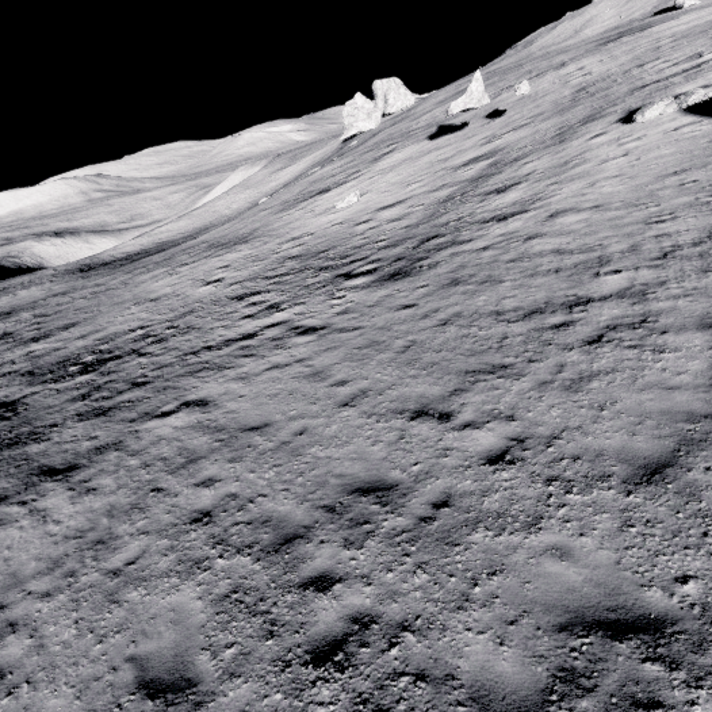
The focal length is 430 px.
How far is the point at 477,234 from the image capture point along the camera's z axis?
706 inches

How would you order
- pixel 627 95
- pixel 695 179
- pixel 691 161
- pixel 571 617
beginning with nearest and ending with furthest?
1. pixel 571 617
2. pixel 695 179
3. pixel 691 161
4. pixel 627 95

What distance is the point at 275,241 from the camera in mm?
30168

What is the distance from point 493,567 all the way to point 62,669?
6576mm

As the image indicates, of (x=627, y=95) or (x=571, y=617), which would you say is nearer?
(x=571, y=617)

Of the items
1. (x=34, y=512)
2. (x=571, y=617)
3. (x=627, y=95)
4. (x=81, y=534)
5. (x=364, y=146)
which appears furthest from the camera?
(x=364, y=146)

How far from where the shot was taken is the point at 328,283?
19.1 m

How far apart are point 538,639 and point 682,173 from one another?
16948 millimetres

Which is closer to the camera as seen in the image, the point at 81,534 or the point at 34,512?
the point at 81,534

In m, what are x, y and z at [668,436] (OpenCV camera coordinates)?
(4.93, 1.28, 6.92)

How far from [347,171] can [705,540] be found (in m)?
41.0

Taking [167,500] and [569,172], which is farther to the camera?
[569,172]

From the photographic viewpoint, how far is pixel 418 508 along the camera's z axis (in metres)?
7.15

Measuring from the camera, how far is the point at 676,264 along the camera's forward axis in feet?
37.0

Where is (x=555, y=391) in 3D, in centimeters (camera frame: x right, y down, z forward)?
(396, 72, 868)

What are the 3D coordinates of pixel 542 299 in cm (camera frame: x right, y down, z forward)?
(509, -153, 1203)

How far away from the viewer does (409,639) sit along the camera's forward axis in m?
5.34

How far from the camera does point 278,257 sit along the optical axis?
26.2 meters

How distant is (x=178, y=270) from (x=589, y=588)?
1367 inches

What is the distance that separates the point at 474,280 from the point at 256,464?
930 centimetres

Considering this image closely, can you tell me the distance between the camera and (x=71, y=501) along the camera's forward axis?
10.3 meters

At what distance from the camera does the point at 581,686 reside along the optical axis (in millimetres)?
4442

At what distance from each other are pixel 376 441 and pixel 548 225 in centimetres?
1174
